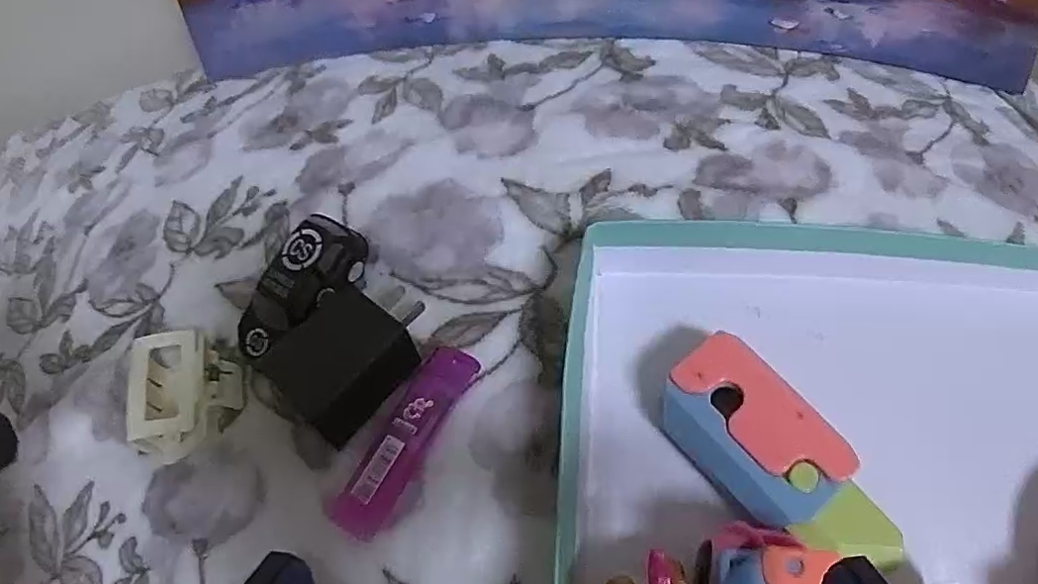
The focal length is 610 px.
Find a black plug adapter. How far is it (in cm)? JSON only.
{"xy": [343, 366], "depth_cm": 21.4}
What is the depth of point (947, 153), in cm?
27.7
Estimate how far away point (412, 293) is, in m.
0.26
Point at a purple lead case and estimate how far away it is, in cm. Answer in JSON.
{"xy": [405, 442], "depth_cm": 21.6}
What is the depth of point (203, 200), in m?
0.30
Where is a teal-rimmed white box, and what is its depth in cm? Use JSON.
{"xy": [897, 252], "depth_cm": 22.5}
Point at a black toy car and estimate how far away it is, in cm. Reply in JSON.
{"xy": [301, 282], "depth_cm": 23.2}
